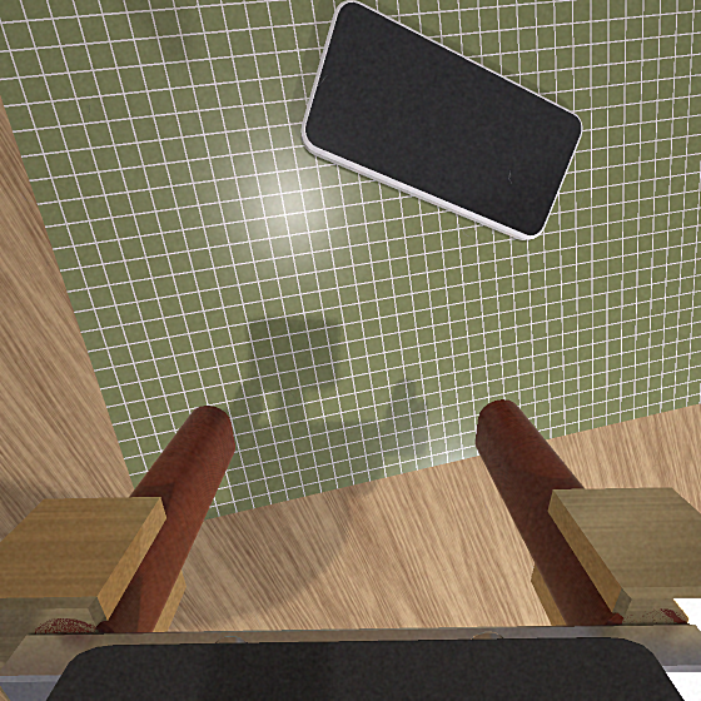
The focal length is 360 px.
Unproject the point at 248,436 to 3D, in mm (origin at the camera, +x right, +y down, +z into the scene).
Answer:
(-61, 51, 217)

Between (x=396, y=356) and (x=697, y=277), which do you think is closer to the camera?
(x=396, y=356)

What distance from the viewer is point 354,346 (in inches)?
8.47

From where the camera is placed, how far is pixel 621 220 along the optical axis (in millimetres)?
224

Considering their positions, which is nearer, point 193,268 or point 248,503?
point 193,268

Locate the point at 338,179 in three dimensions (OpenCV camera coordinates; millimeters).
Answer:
(-6, -91, 195)

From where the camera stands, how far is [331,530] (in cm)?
23.9

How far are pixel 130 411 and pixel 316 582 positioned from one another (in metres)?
0.164

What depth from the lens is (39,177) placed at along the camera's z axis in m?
0.174

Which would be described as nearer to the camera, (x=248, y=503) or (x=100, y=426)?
(x=100, y=426)

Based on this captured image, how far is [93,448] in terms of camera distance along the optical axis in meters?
0.205

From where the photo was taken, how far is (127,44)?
16.9 cm

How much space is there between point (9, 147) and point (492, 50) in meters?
0.244

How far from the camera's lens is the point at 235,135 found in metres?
0.183

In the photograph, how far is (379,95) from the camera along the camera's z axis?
0.182 m

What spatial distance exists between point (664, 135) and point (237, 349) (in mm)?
281

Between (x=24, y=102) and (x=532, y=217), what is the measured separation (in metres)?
0.259
